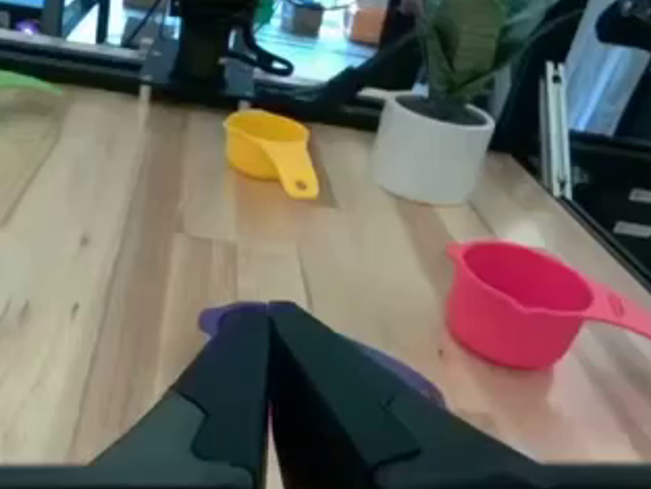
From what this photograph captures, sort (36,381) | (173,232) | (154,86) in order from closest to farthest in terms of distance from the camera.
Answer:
(36,381) < (173,232) < (154,86)

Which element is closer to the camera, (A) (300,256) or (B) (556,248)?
(A) (300,256)

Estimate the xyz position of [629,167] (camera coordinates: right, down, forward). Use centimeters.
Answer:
(35.9, -9.5, 88.8)

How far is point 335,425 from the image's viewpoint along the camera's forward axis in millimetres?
70

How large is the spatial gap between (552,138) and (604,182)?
0.514 feet

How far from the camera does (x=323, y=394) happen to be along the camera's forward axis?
7.5cm

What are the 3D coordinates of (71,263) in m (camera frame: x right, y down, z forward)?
(-0.157, 0.012, 0.398)

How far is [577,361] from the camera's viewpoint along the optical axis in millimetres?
437

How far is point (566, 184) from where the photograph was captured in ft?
2.493

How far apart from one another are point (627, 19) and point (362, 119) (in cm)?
35.7

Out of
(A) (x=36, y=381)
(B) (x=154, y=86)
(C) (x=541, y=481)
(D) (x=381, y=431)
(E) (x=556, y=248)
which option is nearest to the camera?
(C) (x=541, y=481)

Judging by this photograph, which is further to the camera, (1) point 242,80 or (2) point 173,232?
(1) point 242,80

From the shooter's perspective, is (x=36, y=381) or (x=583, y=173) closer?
(x=36, y=381)

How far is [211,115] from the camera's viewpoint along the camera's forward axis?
0.748 meters

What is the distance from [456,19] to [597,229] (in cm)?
23.6

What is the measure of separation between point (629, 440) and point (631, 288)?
21.2 cm

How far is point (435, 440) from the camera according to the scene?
0.066 m

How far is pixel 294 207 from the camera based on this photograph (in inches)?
22.34

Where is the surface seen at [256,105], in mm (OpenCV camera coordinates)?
(-80, -159, 764)

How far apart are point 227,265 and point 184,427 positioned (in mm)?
385

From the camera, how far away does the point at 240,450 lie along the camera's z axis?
61 millimetres

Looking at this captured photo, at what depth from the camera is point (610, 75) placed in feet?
3.261

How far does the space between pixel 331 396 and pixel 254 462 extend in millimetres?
16
